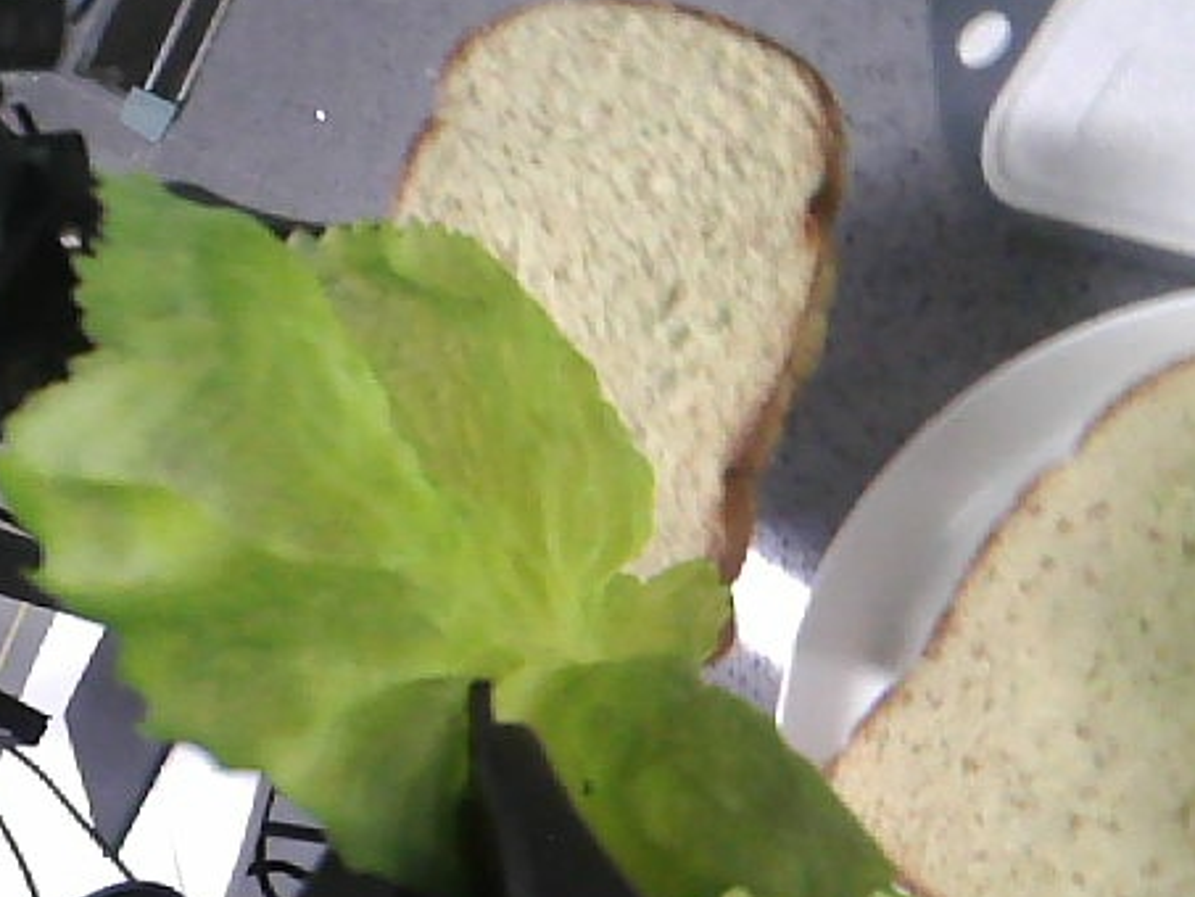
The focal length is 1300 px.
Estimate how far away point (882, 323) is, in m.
0.365
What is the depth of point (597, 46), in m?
0.299
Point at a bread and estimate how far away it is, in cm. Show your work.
Location: (642, 154)
Opposite edges: (399, 191), (819, 346)
Span in the image = √((819 - 399)² + (346 - 191)²) = 448 px
Actual span ≈ 10.8 cm
Depth = focal length · actual span / span in the image = 1300 · 10.8 / 448 = 31.3 cm
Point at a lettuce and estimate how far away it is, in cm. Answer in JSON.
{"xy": [331, 473], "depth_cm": 10.9}
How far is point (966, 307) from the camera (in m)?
0.342
